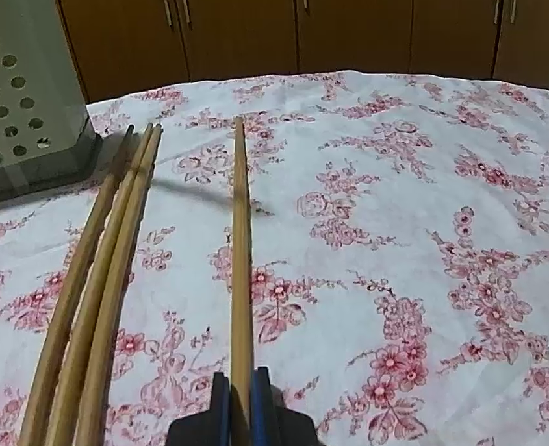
> How far from the camera would you say the surface at (175, 286) is?
Options: 30.0 centimeters | 55.1 centimeters | 16.3 centimeters
16.3 centimeters
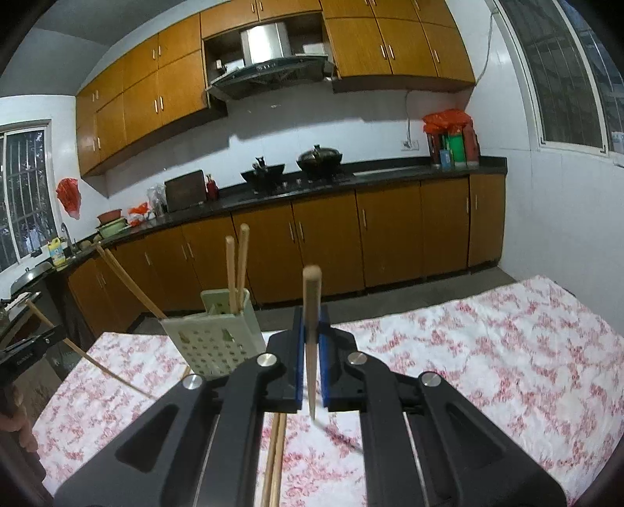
> How far from the camera would you say the surface at (188, 438) is?
Options: 1.2 centimeters | 2.2 centimeters | 4.1 centimeters
4.1 centimeters
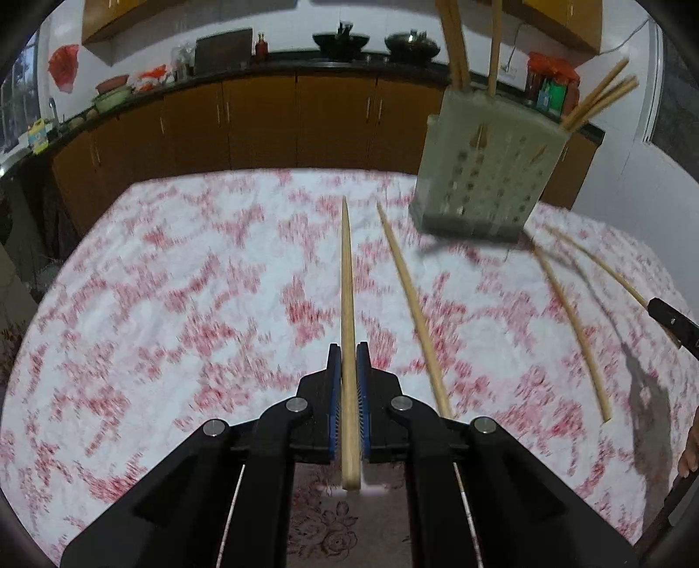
> How far from the camera would you say the surface at (333, 272) is?
Options: 21.6 centimeters | 5.3 centimeters | 2.6 centimeters | 10.7 centimeters
21.6 centimeters
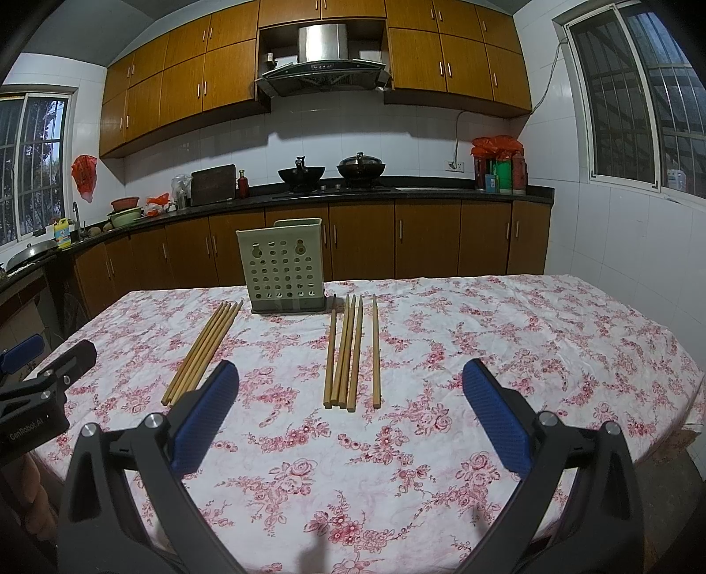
> How far from the camera would you say the surface at (400, 96) is?
Options: 109.7 centimeters | 158.6 centimeters
158.6 centimeters
